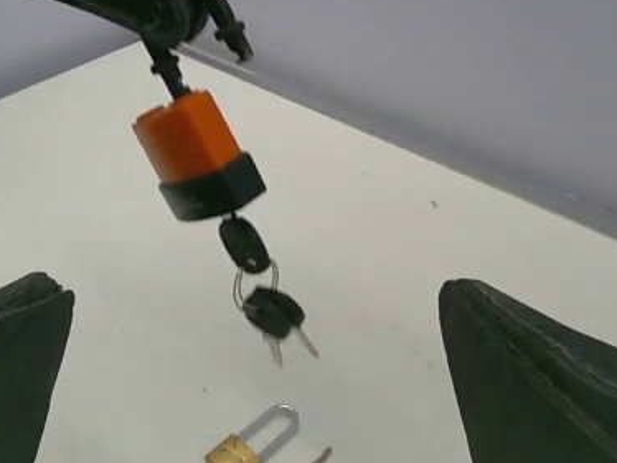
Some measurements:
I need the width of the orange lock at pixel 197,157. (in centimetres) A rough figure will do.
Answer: Probably around 3 cm.
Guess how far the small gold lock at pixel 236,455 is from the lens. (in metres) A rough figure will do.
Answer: Roughly 0.44 m from the viewpoint.
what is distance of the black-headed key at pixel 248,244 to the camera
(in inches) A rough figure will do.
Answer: Roughly 9 in.
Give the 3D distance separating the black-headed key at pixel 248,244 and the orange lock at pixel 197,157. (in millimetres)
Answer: Somewhere around 39 mm.
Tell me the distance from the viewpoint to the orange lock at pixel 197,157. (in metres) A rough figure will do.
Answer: Somewhere near 0.21 m.
